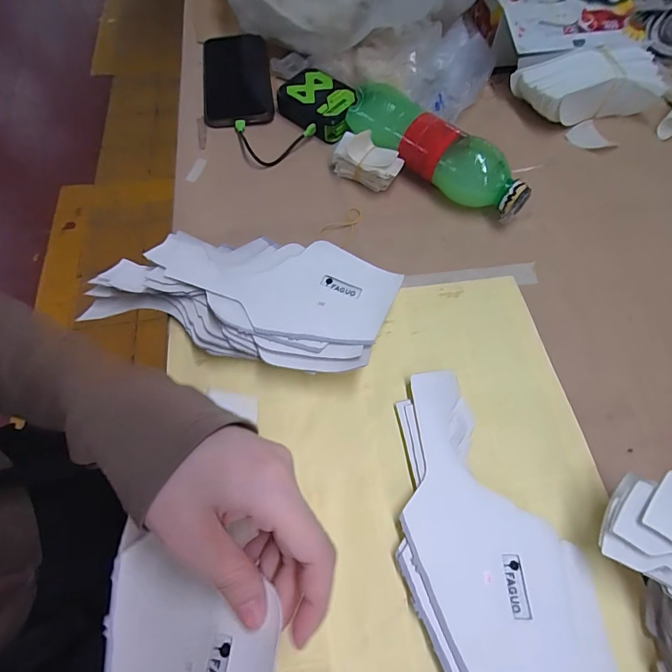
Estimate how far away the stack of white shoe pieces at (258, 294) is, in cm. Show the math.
Opposite edges: (87, 282), (376, 339)
Actual size ≈ 25.4 cm
Size in the image = √((376 − 87)² + (339 − 282)²) = 295 px
Focal length ≈ 400 px
Depth = focal length × actual size / size in the image = 400 × 25.4 / 295 = 34.4 cm
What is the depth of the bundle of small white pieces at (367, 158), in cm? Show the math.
Opposite edges: (338, 142), (392, 182)
Actual size ≈ 7.1 cm
Size in the image = √((392 − 338)² + (182 − 142)²) = 67 px
Depth = focal length × actual size / size in the image = 400 × 7.1 / 67 = 42.4 cm
